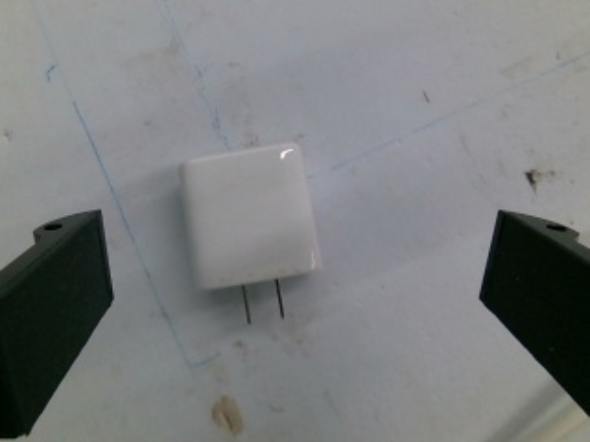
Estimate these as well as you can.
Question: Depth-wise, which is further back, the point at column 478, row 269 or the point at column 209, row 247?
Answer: Of the pair the point at column 478, row 269 and the point at column 209, row 247, the one farther out is the point at column 478, row 269.

